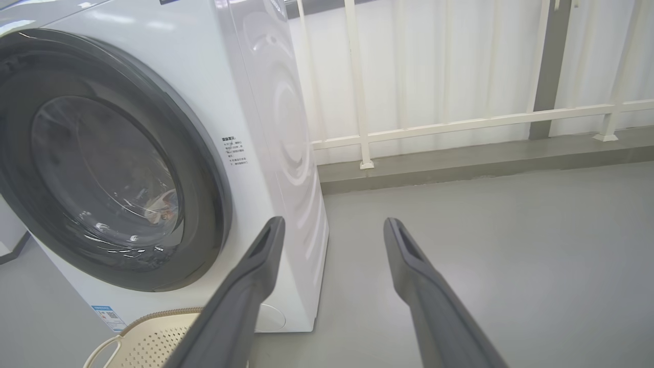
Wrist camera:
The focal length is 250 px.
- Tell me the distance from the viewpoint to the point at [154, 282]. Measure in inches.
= 21.7
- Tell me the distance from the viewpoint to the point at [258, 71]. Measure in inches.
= 17.4
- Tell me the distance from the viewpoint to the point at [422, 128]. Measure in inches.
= 52.9
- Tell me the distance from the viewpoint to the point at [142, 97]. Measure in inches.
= 14.3
